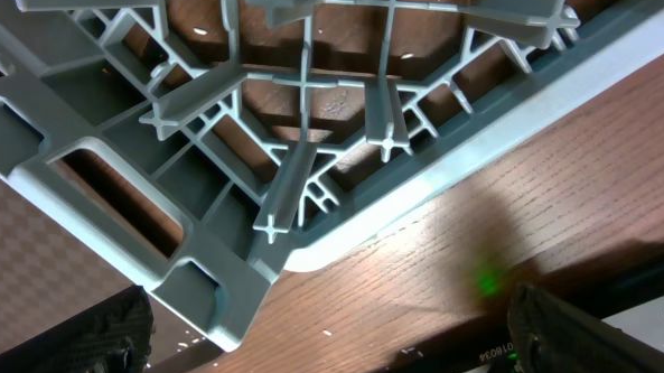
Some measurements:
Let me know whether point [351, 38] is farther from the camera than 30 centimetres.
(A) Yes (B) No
B
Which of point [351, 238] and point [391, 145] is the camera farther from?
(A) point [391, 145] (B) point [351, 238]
B
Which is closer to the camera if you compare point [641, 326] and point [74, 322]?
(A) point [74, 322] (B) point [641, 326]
A
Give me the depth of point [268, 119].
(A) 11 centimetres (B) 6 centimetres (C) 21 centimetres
C
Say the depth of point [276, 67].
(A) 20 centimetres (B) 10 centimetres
A
